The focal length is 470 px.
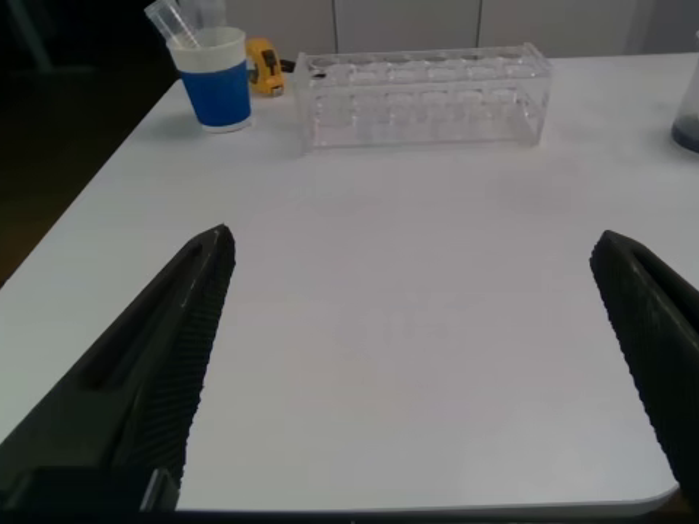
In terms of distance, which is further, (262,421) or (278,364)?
(278,364)

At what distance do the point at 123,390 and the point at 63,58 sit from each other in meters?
3.657

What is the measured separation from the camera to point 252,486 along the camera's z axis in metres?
0.226

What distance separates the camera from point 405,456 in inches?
9.11

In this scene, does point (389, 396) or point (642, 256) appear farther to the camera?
point (389, 396)

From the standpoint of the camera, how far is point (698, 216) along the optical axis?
35.7 centimetres

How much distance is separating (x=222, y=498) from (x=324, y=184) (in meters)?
0.275

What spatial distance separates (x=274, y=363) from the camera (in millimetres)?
280

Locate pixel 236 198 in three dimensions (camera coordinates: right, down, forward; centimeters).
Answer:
(-9.9, -5.6, 41.8)

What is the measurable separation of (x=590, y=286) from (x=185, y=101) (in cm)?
50.7

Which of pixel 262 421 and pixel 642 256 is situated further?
pixel 262 421

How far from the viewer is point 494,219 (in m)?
0.371

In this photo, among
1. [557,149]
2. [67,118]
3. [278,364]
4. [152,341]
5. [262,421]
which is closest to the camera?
[152,341]

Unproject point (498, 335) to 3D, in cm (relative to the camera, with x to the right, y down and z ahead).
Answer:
(9.1, 4.5, 28.3)

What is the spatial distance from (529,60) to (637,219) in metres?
0.180

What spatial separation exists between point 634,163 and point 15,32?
3547 millimetres

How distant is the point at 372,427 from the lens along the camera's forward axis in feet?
0.802

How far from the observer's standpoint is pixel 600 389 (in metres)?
0.251

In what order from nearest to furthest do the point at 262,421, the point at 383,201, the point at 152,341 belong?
1. the point at 152,341
2. the point at 262,421
3. the point at 383,201

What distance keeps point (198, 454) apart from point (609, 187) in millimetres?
374

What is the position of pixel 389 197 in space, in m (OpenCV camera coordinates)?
(0.035, -0.055, 0.403)

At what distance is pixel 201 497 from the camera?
8.84 inches

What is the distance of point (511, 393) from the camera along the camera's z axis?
0.828 feet
